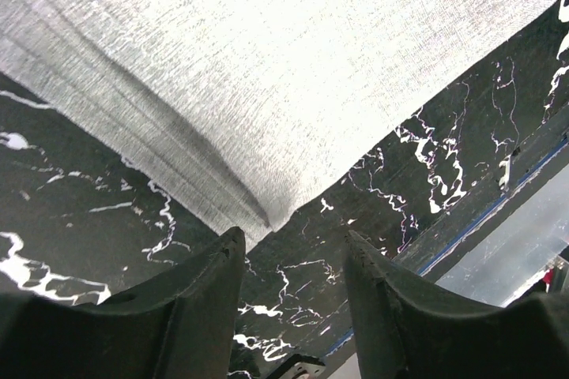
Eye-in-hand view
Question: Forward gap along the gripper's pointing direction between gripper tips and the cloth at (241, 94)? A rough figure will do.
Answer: 0.05 meters

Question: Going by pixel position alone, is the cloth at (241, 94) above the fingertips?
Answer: Yes

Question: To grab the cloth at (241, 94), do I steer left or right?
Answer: Left

